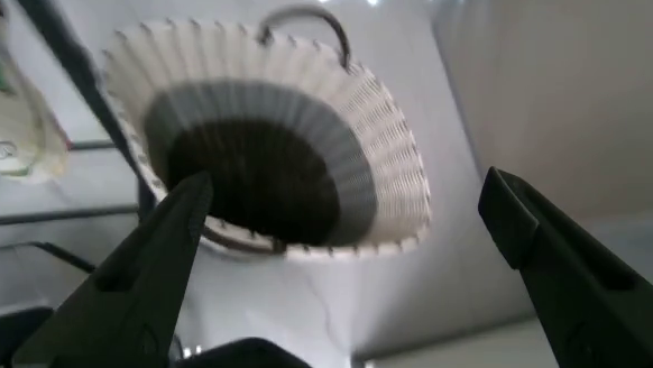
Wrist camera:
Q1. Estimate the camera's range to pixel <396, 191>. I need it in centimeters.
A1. Around 66.1 cm.

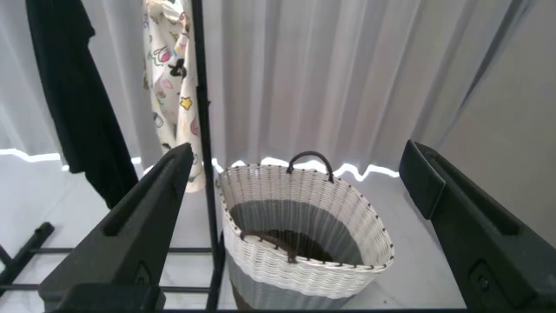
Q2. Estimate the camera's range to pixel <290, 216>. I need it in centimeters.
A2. Around 101.8 cm.

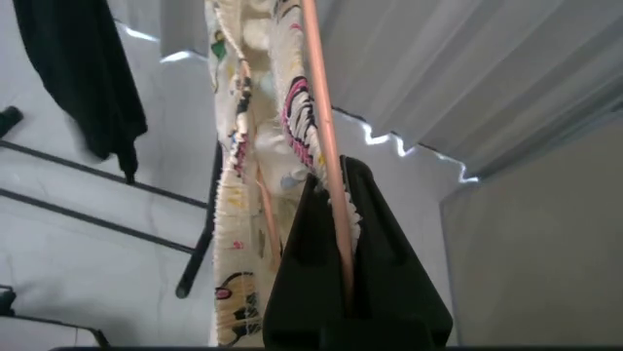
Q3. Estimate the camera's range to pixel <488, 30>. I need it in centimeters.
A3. Around 109.3 cm.

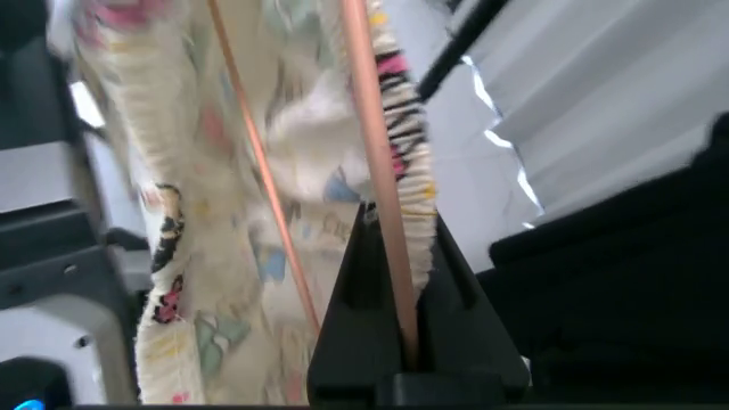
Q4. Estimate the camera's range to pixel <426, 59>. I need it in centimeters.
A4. Around 157.0 cm.

